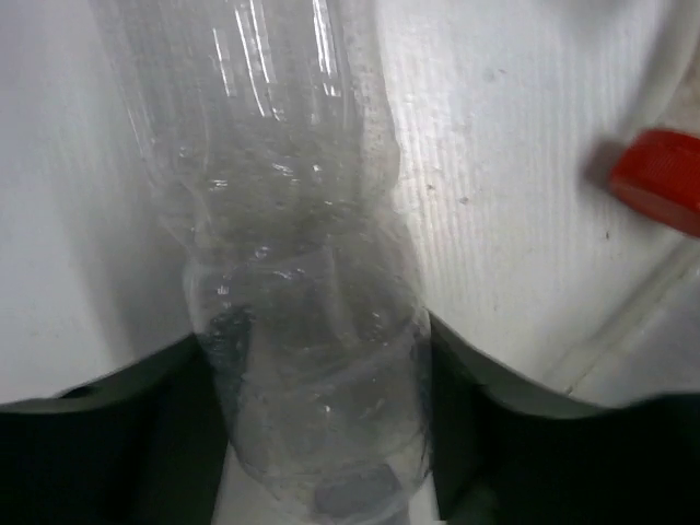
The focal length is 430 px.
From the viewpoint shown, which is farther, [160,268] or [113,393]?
[160,268]

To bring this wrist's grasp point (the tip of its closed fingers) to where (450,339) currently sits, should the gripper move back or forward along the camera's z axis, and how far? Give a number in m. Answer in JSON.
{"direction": "back", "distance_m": 0.038}

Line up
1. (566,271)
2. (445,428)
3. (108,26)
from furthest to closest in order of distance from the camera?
1. (566,271)
2. (108,26)
3. (445,428)

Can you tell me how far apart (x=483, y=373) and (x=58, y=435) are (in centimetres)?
7.3

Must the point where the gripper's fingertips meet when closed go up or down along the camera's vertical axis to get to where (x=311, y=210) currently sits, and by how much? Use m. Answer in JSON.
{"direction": "up", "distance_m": 0.035}

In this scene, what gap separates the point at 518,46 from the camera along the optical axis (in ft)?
0.441

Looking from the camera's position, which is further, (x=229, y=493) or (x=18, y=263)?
(x=229, y=493)

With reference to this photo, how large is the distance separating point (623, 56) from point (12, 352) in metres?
0.232

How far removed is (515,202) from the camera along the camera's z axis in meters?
0.146

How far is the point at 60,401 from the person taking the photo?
0.223ft

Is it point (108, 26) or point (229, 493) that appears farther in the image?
point (229, 493)

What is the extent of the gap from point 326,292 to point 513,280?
6.9 cm

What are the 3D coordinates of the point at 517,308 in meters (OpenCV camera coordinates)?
(0.061, 0.015, 0.156)

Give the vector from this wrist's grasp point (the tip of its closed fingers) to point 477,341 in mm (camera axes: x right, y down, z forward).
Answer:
(53, 10, 9)

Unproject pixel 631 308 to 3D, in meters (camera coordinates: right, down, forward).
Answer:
(0.105, 0.015, 0.158)

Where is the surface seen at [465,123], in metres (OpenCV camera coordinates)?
(0.038, -0.048, 0.139)

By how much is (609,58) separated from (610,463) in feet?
0.464

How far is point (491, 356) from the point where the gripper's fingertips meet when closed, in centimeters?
6.2

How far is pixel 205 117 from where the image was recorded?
13.1cm

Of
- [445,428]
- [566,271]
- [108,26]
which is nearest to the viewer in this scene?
[445,428]

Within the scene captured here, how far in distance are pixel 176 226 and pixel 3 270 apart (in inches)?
2.47

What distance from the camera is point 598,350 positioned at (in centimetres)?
16.2

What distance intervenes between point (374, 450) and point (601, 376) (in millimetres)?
94

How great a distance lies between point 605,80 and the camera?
13.8 cm

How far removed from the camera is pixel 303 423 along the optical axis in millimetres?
135

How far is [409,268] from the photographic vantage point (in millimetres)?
150

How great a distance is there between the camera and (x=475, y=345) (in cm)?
15.9
